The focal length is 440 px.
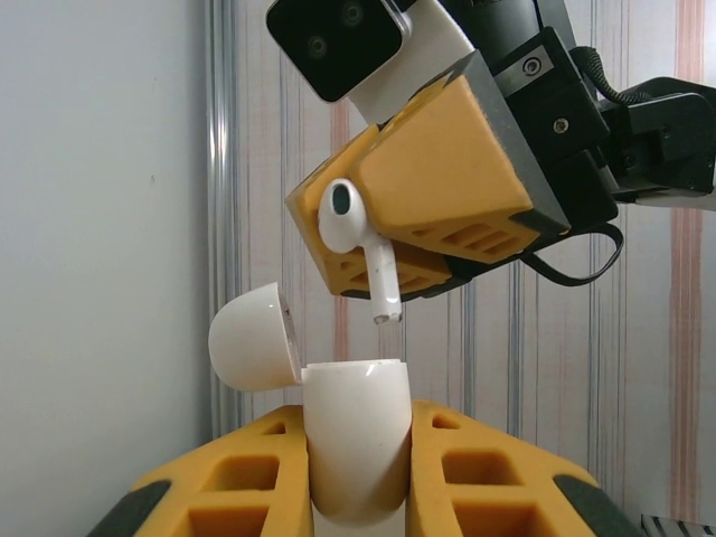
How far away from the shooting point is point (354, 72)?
0.544ft

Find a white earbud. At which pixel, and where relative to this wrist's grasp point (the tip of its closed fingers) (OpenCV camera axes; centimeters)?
(358, 241), offset (0.0, -4.0, 0.0)

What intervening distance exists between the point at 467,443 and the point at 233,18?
0.975m

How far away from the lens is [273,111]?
834 mm

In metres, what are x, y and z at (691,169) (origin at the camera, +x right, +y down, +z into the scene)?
(0.176, -0.050, 0.224)

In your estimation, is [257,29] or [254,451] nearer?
[254,451]

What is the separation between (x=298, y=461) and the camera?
0.234 feet

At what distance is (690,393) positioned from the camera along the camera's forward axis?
60.9cm

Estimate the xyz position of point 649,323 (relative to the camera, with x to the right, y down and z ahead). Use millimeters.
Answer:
(429, 84, 625)

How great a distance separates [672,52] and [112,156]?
85.6cm

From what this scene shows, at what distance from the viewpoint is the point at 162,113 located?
2.623 feet

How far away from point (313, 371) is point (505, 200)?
55mm

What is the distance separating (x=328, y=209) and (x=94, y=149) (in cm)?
72.5

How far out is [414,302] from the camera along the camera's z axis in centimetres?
74.5

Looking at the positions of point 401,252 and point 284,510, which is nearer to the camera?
point 284,510

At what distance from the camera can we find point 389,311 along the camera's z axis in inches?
3.52

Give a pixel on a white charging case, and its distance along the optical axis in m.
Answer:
(352,403), 0.076 m

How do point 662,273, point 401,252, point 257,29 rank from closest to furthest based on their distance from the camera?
point 401,252
point 662,273
point 257,29

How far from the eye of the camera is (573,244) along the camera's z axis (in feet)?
2.164
